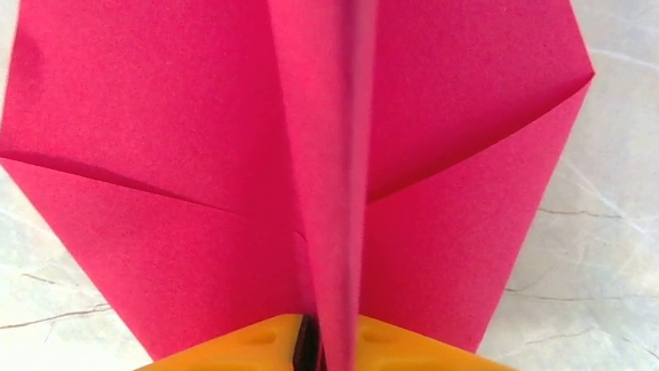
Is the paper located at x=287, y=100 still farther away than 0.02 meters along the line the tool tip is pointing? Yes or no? No
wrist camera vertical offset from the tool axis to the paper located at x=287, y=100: Approximately 0.047 meters up.
